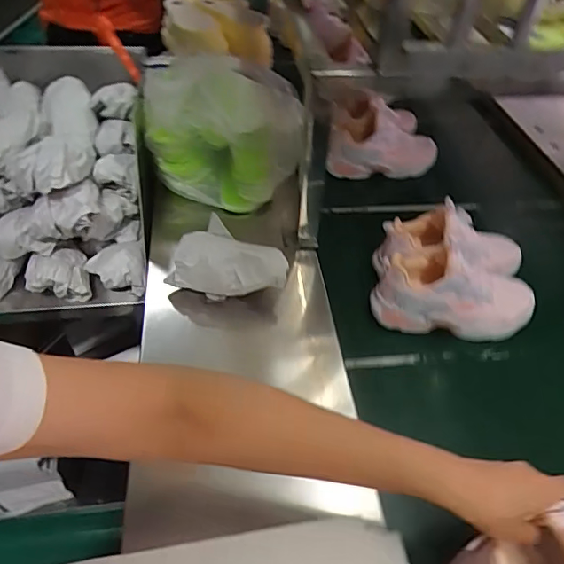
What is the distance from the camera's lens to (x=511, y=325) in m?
0.656

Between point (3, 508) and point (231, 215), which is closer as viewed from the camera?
point (231, 215)

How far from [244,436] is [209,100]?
1.720 feet

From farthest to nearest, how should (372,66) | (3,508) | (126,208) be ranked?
1. (3,508)
2. (126,208)
3. (372,66)

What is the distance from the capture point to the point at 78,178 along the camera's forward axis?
2.135 feet

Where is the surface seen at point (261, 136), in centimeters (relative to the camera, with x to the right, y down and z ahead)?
(-3.0, -20.8, 70.3)

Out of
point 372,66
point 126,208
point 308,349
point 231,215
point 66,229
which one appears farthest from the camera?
point 308,349

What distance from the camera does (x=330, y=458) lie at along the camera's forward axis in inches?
15.32

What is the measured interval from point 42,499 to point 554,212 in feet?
3.981

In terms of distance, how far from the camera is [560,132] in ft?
3.338

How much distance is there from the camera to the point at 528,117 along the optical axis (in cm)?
101.2

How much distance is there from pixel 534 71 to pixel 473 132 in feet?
2.060

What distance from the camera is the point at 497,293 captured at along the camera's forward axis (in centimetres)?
65.9

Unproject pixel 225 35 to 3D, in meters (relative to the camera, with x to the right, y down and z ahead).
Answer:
(-0.121, -0.531, 1.061)

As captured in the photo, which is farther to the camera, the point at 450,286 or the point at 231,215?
the point at 231,215

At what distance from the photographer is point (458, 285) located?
0.620m

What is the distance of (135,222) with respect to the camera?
2.367 ft

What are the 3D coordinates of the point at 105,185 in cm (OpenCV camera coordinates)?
(-25.3, -13.8, 71.0)

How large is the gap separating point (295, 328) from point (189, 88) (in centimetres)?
44.6

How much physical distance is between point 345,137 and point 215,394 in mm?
646

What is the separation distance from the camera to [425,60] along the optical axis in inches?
22.84

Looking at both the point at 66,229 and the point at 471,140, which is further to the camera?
the point at 471,140

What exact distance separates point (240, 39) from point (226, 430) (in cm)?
92.4
